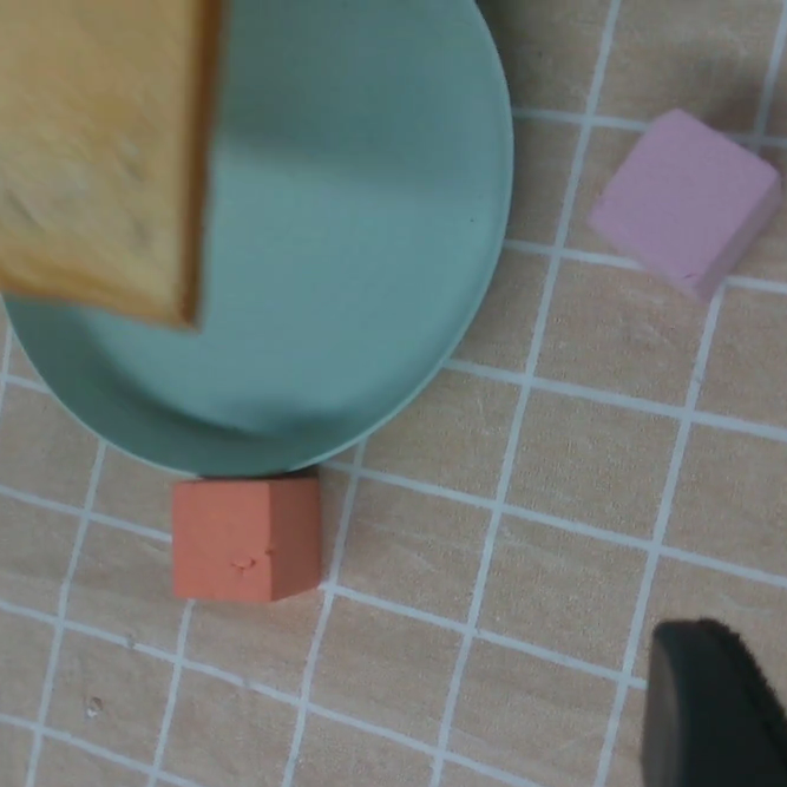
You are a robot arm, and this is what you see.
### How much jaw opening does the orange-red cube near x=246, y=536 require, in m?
0.05 m.

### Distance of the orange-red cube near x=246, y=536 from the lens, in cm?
32 cm.

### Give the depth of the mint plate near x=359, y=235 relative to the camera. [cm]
34 cm.

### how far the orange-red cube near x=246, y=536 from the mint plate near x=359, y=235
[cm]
10 cm.

